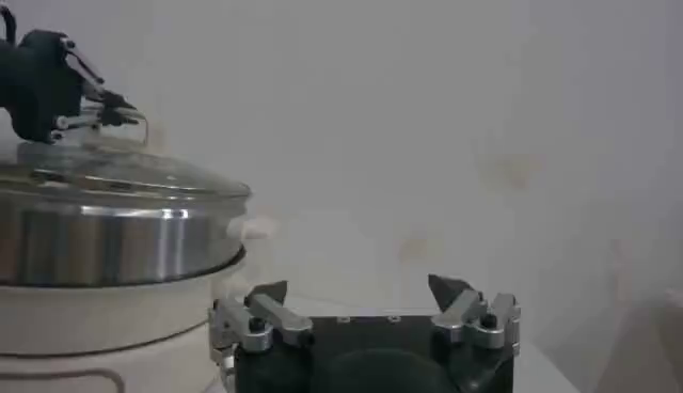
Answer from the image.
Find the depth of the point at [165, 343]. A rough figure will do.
32 centimetres
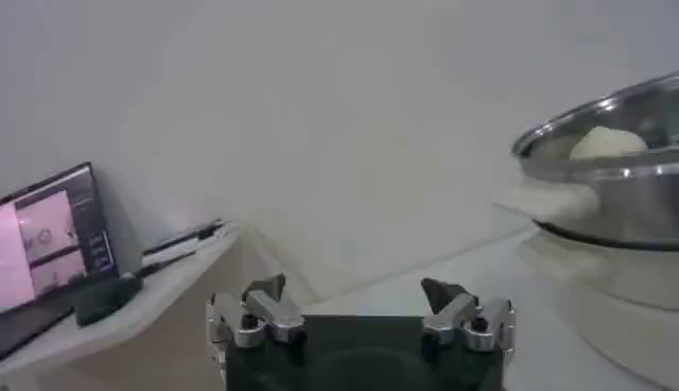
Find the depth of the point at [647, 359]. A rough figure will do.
29 centimetres
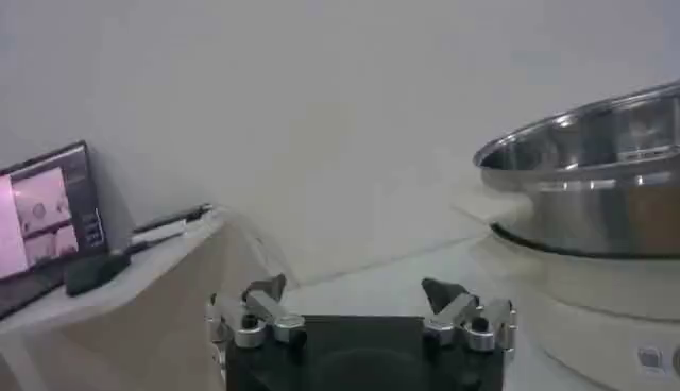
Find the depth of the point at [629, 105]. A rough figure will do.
43 centimetres
